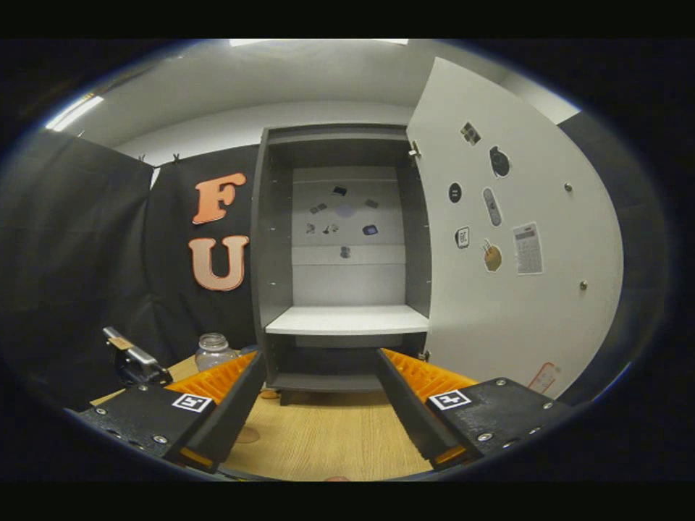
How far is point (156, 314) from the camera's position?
932mm

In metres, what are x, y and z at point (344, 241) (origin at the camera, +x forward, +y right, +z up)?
(0.797, -0.008, 0.076)

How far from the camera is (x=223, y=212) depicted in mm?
998

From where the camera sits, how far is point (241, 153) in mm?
1047

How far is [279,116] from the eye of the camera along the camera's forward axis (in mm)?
1513

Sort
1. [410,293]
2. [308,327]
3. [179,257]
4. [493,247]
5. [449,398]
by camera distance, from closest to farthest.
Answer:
[449,398] < [493,247] < [308,327] < [410,293] < [179,257]

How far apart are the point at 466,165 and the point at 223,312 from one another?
1.143 m

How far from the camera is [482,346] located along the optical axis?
0.841ft

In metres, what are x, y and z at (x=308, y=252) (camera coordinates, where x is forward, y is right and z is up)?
(0.793, -0.135, 0.033)

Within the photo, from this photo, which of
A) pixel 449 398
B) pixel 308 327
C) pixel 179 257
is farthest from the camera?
pixel 179 257

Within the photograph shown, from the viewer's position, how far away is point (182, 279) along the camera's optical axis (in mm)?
972

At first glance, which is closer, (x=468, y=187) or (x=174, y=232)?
(x=468, y=187)

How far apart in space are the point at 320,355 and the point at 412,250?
51.3cm

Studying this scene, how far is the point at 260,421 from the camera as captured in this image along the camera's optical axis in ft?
1.374

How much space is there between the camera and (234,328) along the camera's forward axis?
0.979 m

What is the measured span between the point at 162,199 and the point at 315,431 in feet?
4.775

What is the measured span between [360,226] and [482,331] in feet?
1.986

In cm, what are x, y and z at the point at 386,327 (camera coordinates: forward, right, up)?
(49.6, 9.3, -17.1)

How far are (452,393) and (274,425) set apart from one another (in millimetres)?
572

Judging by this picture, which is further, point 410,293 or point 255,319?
point 410,293

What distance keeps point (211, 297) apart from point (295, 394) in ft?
2.341

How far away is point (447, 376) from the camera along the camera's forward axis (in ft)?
0.325

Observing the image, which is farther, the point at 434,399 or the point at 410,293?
the point at 410,293
